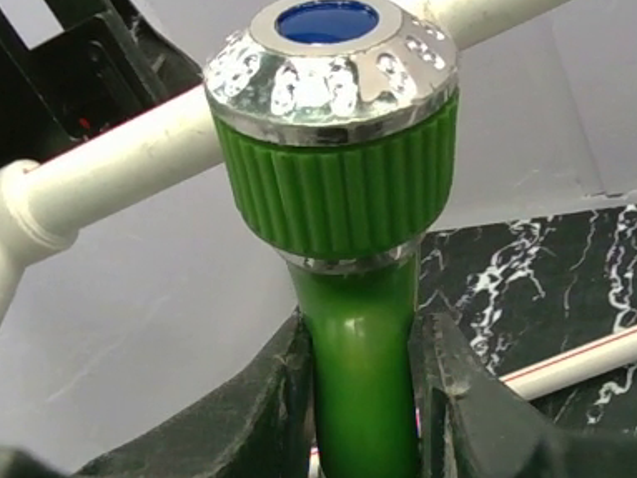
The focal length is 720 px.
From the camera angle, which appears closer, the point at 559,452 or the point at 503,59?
the point at 559,452

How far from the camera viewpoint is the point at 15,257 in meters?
0.25

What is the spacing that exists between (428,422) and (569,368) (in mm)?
474

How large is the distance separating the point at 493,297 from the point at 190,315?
32.9 centimetres

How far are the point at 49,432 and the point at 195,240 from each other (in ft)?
0.81

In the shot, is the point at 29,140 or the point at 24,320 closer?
the point at 29,140

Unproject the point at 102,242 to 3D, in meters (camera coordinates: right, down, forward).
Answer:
(-0.206, 0.003, 0.726)

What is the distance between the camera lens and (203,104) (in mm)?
227

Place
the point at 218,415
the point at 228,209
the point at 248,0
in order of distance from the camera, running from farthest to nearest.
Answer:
the point at 228,209
the point at 248,0
the point at 218,415

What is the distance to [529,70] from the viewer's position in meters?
0.65

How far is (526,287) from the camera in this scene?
669 millimetres

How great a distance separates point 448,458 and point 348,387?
43 mm

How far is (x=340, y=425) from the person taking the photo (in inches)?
5.06

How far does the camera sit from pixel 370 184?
106mm

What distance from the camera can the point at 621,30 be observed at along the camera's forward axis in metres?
0.59

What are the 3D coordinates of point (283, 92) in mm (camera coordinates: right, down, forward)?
(-5, -21, 104)

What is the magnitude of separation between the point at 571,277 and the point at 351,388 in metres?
0.57

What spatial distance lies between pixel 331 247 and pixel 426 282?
652 mm

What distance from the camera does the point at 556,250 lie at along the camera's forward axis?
2.247 ft

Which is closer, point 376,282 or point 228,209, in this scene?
point 376,282

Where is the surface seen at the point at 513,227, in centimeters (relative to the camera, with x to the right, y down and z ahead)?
(20.8, -1.2, 75.1)

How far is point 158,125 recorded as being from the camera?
23.2cm

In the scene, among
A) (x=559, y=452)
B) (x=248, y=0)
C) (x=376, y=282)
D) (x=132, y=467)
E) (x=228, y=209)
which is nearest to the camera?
(x=559, y=452)
